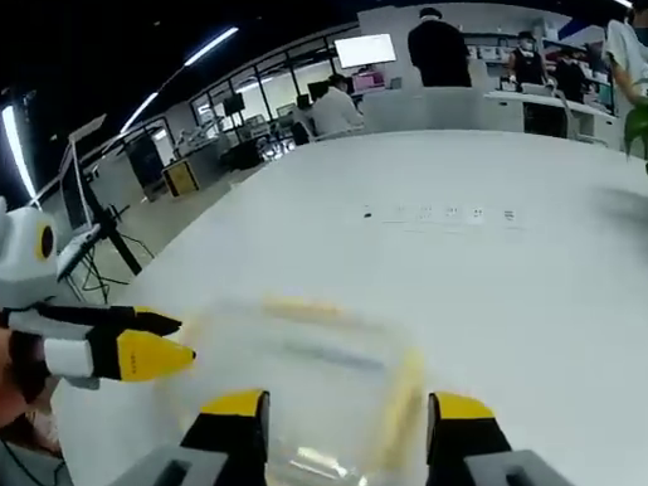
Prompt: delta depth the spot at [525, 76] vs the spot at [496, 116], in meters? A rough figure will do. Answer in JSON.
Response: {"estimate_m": 0.41}

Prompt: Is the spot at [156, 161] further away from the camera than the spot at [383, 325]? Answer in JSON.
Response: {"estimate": true}

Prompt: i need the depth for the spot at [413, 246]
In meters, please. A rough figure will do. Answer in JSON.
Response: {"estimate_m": 0.31}

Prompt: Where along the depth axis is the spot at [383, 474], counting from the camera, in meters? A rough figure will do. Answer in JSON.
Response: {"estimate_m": 0.12}

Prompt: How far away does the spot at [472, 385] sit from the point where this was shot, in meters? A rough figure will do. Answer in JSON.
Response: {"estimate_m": 0.15}

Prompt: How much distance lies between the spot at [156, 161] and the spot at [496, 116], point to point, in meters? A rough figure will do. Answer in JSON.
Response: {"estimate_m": 6.61}

